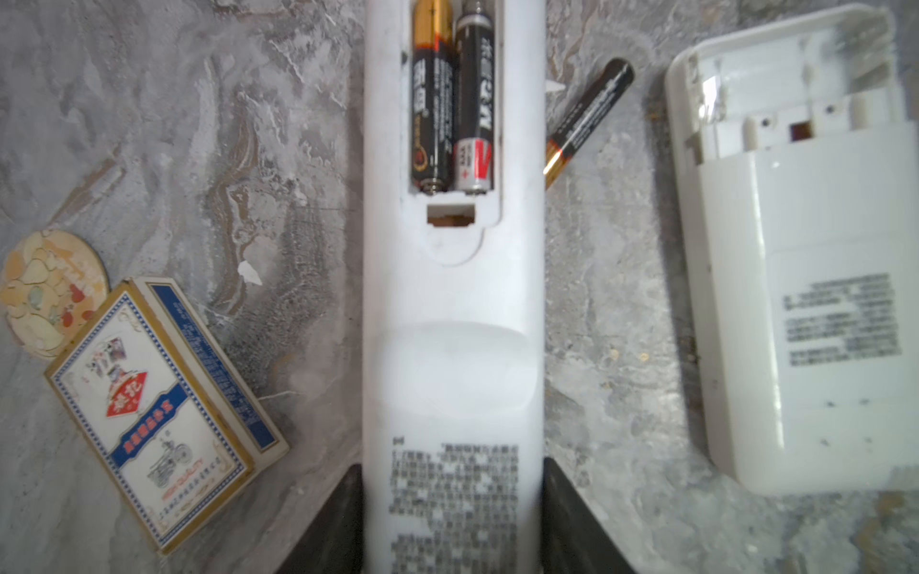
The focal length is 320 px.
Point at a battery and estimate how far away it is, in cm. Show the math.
Pixel: (432, 58)
Endpoints: (413, 96), (453, 97)
Size in the image = √((453 - 413)² + (97 - 96)²) = 40 px
Physical size ≈ 1.1 cm
Depth = focal length × physical size / size in the image = 320 × 1.1 / 40 = 8.8 cm
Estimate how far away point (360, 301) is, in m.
0.128
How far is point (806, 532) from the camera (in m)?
0.104
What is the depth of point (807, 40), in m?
0.093
